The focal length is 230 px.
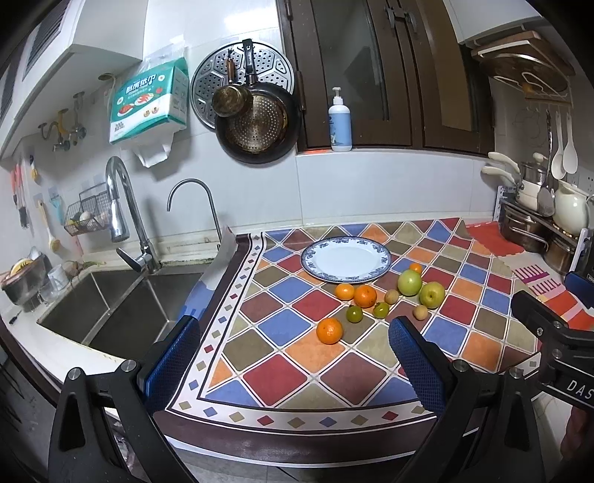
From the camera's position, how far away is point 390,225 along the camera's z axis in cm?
62.2

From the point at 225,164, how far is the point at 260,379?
54.6 centimetres

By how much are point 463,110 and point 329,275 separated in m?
0.749

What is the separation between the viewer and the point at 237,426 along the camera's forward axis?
213mm

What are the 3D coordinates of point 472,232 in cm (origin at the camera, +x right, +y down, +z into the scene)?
(58.9, -6.8, 58.6)

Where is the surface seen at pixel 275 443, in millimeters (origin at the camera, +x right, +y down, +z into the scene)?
(-22, 216, 191)

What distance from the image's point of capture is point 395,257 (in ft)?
1.745

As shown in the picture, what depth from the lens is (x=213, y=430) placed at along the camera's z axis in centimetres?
20.5

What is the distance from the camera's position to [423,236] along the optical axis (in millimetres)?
606

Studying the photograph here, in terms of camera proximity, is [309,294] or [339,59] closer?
[309,294]

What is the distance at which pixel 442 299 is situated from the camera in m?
0.339

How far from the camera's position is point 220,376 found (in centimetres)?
28.7

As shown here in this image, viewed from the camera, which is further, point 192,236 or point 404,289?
point 192,236

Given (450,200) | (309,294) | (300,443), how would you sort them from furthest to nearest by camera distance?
(450,200), (309,294), (300,443)

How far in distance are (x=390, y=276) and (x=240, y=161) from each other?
0.483 meters

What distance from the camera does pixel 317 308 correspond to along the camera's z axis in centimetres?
40.9

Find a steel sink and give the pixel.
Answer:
[122, 312]

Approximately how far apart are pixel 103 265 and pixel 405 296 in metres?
1.079
